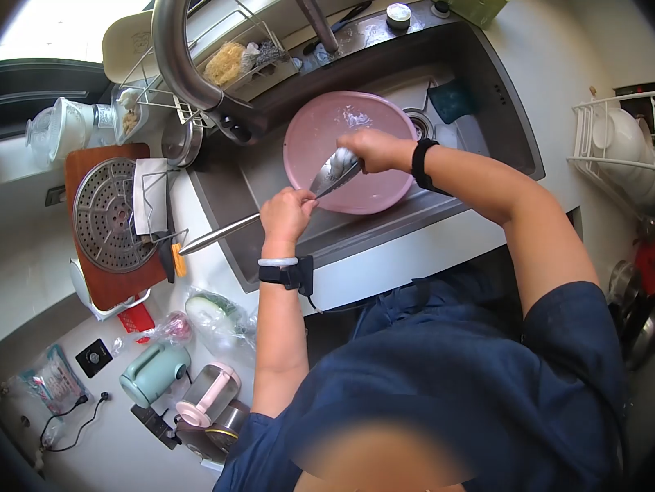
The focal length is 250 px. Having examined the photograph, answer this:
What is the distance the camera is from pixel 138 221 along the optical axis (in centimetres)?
46.1

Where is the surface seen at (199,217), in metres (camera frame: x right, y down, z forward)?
(-0.312, -0.068, 0.557)

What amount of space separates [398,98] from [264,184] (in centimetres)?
45.6

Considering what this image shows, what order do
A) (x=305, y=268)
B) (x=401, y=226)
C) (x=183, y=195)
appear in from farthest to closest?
(x=183, y=195)
(x=401, y=226)
(x=305, y=268)

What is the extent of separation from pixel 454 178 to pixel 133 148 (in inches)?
25.63

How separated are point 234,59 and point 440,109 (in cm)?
52.1

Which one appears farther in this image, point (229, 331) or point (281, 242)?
point (229, 331)

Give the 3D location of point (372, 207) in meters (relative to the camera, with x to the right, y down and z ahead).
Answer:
(0.103, -0.090, 0.573)

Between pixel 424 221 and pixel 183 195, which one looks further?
pixel 183 195

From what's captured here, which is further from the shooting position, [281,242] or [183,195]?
[183,195]

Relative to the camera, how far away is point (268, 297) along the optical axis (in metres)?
0.379

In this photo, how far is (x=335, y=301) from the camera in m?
0.533

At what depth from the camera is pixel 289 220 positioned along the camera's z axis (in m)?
0.400

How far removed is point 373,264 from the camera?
495mm

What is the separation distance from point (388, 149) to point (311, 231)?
14.17 inches

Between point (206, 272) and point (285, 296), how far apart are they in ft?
1.099

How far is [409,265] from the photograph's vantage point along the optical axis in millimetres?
480

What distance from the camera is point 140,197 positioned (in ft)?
1.488

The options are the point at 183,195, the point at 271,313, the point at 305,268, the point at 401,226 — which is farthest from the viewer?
the point at 183,195

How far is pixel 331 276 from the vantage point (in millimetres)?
520

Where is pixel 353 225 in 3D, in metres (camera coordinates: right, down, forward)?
(0.068, -0.053, 0.663)

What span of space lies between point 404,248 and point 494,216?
23.0cm

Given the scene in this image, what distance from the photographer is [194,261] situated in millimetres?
604
